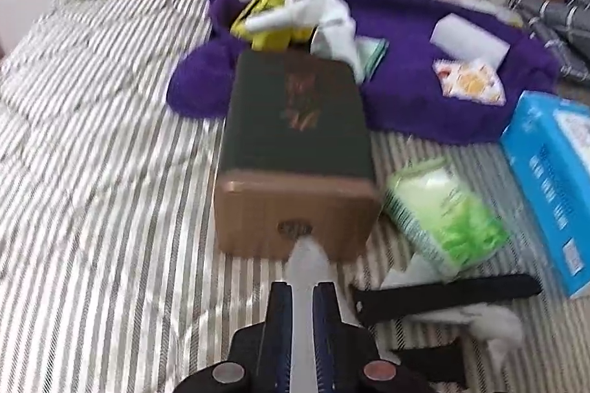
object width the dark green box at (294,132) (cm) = 7.6
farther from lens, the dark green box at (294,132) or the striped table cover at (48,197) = striped table cover
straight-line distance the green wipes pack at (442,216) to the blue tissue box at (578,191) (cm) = 10.4
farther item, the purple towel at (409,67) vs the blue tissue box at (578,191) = purple towel
